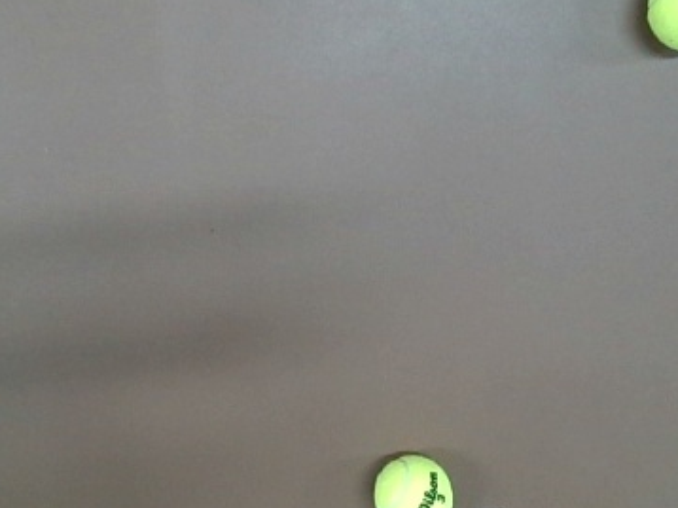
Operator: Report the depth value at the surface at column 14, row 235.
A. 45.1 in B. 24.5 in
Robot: B.
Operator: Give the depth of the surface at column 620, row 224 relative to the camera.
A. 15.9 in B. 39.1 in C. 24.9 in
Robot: C.
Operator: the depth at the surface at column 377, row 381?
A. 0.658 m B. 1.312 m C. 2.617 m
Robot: A.
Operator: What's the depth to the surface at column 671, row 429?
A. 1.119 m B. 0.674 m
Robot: B.
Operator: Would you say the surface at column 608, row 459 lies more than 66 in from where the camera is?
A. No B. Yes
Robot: A.
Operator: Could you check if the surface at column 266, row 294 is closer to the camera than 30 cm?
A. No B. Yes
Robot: A.
